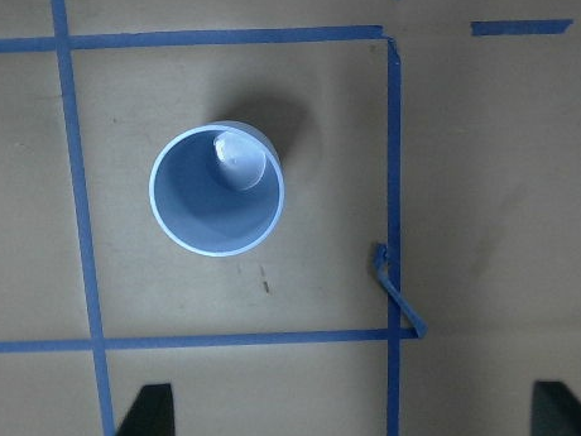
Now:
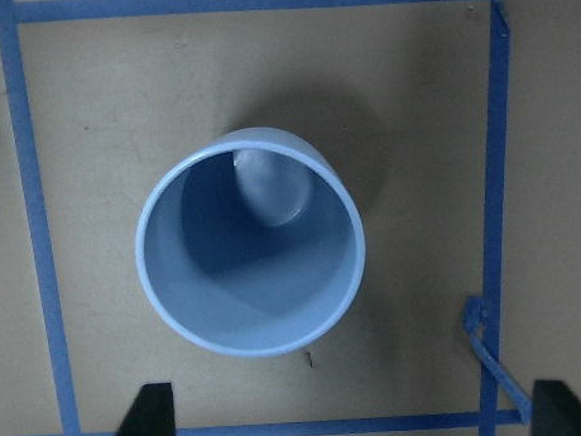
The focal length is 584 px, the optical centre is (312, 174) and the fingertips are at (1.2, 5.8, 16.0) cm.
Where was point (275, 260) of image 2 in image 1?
[239, 209]
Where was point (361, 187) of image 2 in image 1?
[303, 164]
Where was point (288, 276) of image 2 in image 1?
[245, 217]
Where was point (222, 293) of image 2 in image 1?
[204, 226]
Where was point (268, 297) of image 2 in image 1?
[231, 229]
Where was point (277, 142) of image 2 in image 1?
[239, 130]
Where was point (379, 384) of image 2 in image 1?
[316, 306]
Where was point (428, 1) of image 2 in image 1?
[345, 40]
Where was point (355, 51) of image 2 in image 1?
[297, 72]
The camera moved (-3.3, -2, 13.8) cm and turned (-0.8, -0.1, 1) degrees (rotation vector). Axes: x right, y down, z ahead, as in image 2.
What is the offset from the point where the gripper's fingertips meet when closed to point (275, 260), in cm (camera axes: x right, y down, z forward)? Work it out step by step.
Match in image 1: (239, 209)
Lens distortion: small
With the camera's turn undone = (239, 209) rotated by (0.8, 0.1, -1) degrees = (241, 202)
Parallax in y = 202 - 260 = -58 px
Pixels from centre = 202 - 174 = 28 px
Depth = (focal length · move down - pixels from centre · move ahead) / parallax = (584 · (-2) - 28 · 13.8) / (-58) = (-1168 - 386.4) / (-58) = -1554.4 / (-58) = 26.8 cm
Right of the camera = (x - centre x) · depth / focal length = (275 - 312) · 26.8 / 584 = -1.7 cm
Down from the camera = (y - centre y) · depth / focal length = (260 - 174) · 26.8 / 584 = 3.9 cm
Offset = (right, down, depth) - fingertips = (-1.7, 3.9, 26.8) - (1.2, 5.8, 16.0) = (-2.9, -1.9, 10.8) cm
Between the fingers? no
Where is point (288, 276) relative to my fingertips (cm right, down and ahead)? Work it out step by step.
Match in image 1: (245, 217)
Lens distortion: small
With the camera's turn undone = (245, 217) rotated by (0.8, 0.1, -1) degrees = (247, 210)
Parallax in y = 210 - 276 = -66 px
Pixels from centre = 210 - 174 = 36 px
Depth = (focal length · move down - pixels from centre · move ahead) / parallax = (584 · (-2) - 36 · 13.8) / (-66) = (-1168 - 496.8) / (-66) = -1664.8 / (-66) = 25.2 cm
Right of the camera = (x - centre x) · depth / focal length = (288 - 312) · 25.2 / 584 = -1.0 cm
Down from the camera = (y - centre y) · depth / focal length = (276 - 174) · 25.2 / 584 = 4.4 cm
Offset = (right, down, depth) - fingertips = (-1.0, 4.4, 25.2) - (1.2, 5.8, 16.0) = (-2.2, -1.4, 9.2) cm
Between the fingers? no
